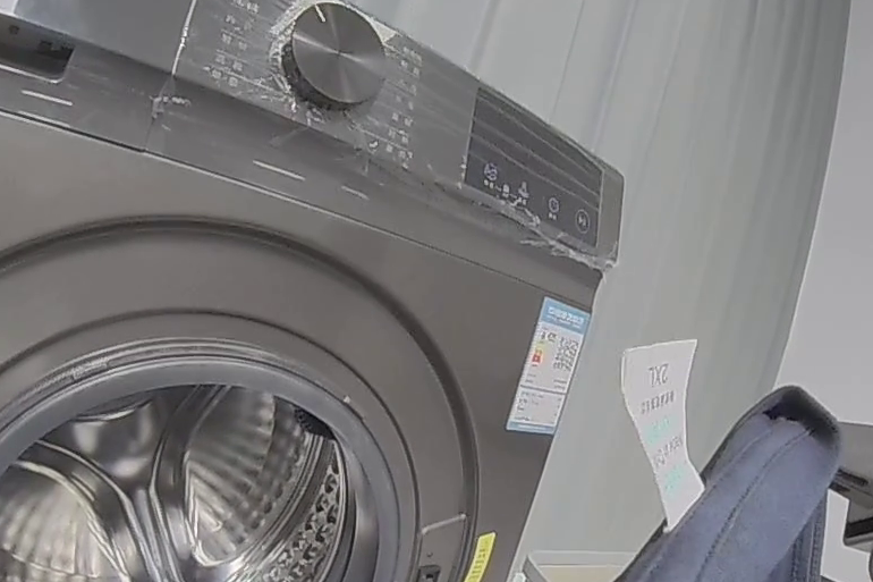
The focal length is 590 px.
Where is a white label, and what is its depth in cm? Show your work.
Location: (552, 354)
Edge pixels: (528, 432), (569, 305)
Size in pixels = sqrt((569 - 528)^2 + (432 - 305)^2) = 133 px
Actual size: about 11.2 cm
Distance = focal length * actual size / size in pixels = 590 * 11.2 / 133 = 49.7 cm
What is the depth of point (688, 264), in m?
1.652
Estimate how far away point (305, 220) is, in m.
0.327
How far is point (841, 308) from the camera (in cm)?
211.8
